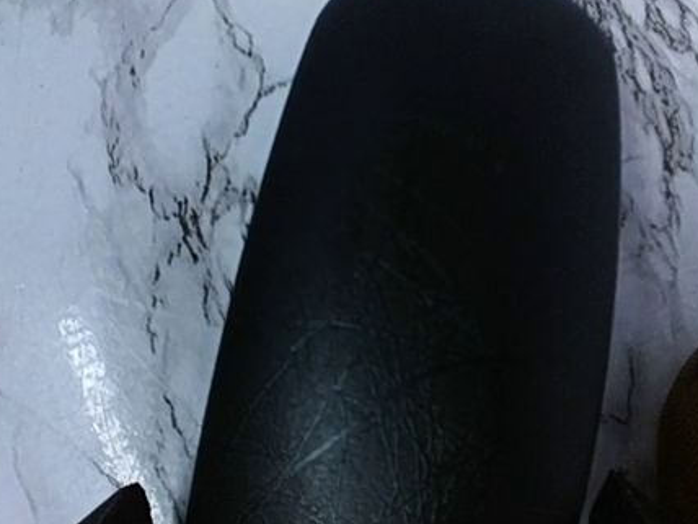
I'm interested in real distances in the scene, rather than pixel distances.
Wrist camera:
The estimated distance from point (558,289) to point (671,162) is 7 cm.
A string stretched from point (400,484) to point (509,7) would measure 8 cm.
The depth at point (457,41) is 9 cm.
